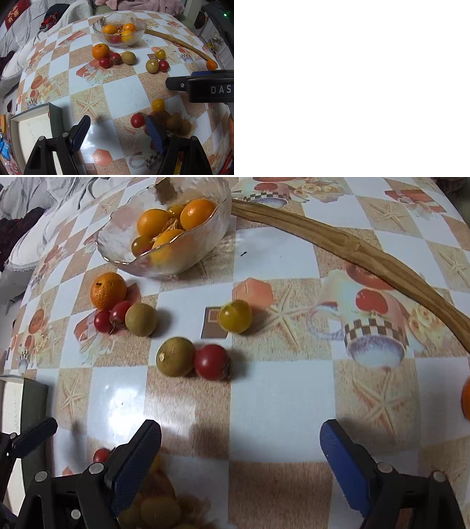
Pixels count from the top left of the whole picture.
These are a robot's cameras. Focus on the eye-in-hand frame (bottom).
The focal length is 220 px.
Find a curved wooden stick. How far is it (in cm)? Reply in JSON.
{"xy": [370, 259], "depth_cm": 13.4}
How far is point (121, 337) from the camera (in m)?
0.17
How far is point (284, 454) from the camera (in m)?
0.12
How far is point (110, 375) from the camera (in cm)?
16.4
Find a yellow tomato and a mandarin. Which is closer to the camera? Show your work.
Yellow tomato: at (234, 316), depth ≈ 13.3 cm
Mandarin: at (108, 295), depth ≈ 15.9 cm
Comparison: 13.3 < 15.9
Closer to the camera: yellow tomato
